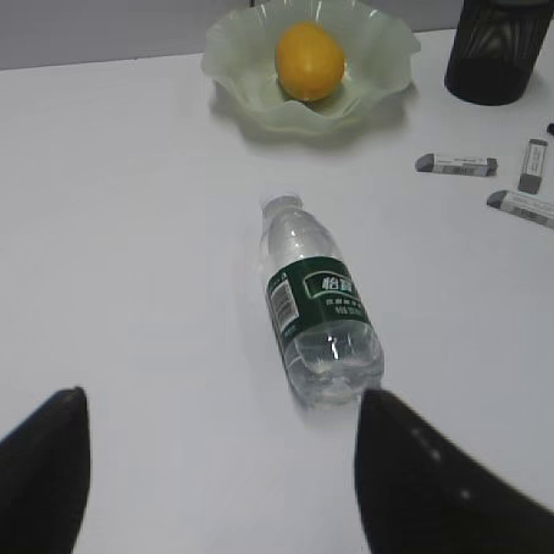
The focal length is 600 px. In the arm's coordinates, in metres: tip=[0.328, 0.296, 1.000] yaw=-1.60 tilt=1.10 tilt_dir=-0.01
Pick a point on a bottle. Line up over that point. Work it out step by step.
Bottle: pixel (326, 338)
Where the gripper would land: below the picture
Offset right in the picture: about 0.062 m
Offset up in the picture: about 0.160 m
Picture right, in the arm's axes = (cos(yaw), sin(yaw)) = (cos(-1.60), sin(-1.60)) = (-0.029, -1.000)
Picture up, in the arm's axes = (-sin(yaw), cos(yaw)) = (1.000, -0.029)
Move = offset right * picture right + offset up * picture up = 0.062 * (-0.029, -1.000) + 0.160 * (1.000, -0.029) = (0.158, -0.067) m
New position = tip + move = (0.328, 0.296) + (0.158, -0.067) = (0.486, 0.229) m
Length of the move = sqrt(0.158^2 + (-0.067)^2) = 0.172 m
Lined up before moving (within 0.02 m)? 0.172 >= 0.02, so no
